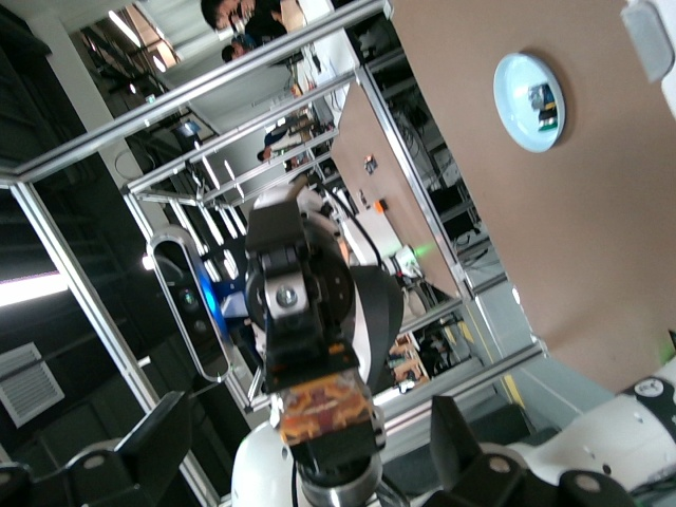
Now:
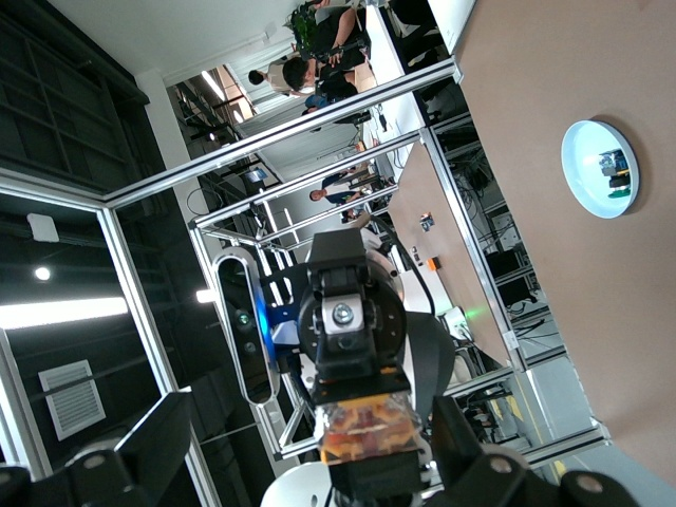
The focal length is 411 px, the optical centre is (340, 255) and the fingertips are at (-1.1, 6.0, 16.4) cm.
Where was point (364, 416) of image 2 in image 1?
[316, 396]
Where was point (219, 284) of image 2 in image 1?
[156, 268]
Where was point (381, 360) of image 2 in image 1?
[329, 337]
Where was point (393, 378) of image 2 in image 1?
[341, 357]
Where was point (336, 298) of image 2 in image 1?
[278, 279]
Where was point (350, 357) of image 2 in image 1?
[297, 339]
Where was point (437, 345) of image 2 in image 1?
[386, 296]
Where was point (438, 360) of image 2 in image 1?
[388, 309]
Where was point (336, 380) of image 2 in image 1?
[286, 366]
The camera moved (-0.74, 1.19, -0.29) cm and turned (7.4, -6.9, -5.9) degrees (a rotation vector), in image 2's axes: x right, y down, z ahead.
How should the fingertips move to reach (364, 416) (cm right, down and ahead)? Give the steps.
Same point in image 1: (316, 396)
Lens distortion: small
Corrected for the turn = (316, 396) rotated by (-7.4, 6.9, 5.9) degrees = (348, 457)
Disparity in y = 457 - 416 = 41 px
Pixels from centre = 457 - 255 = 202 px
Depth = (focal length * move down - pixels from centre * move ahead) / disparity = (411 * 1.19 - 202 * (-0.29)) / 41 = (489.09 - (-58.58)) / 41 = 547.67 / 41 = 13.4 cm
Right of the camera = (x - centre x) * depth / focal length = (364 - 340) * 13.4 / 411 = 0.8 cm
Down from the camera = (y - centre y) * depth / focal length = (416 - 255) * 13.4 / 411 = 5.2 cm
Offset = (right, down, depth) - fingertips = (0.8, 5.2, 13.4) - (-1.1, 6.0, 16.4) = (1.9, -0.8, -3.0) cm
Would closing now pinch that exact spot? maybe
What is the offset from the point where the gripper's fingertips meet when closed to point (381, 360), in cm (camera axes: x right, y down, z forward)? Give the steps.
Same point in image 1: (329, 337)
Lens distortion: small
Corrected for the turn = (329, 337) rotated by (-7.4, 6.9, 5.9) degrees = (368, 395)
Disparity in y = 395 - 360 = 35 px
Pixels from centre = 395 - 255 = 140 px
Depth = (focal length * move down - pixels from centre * move ahead) / disparity = (411 * 1.19 - 140 * (-0.29)) / 35 = (489.09 - (-40.6)) / 35 = 529.69 / 35 = 15.1 cm
Right of the camera = (x - centre x) * depth / focal length = (381 - 340) * 15.1 / 411 = 1.5 cm
Down from the camera = (y - centre y) * depth / focal length = (360 - 255) * 15.1 / 411 = 3.9 cm
Offset = (right, down, depth) - fingertips = (1.5, 3.9, 15.1) - (-1.1, 6.0, 16.4) = (2.6, -2.1, -1.3) cm
Would closing now pinch that exact spot? no
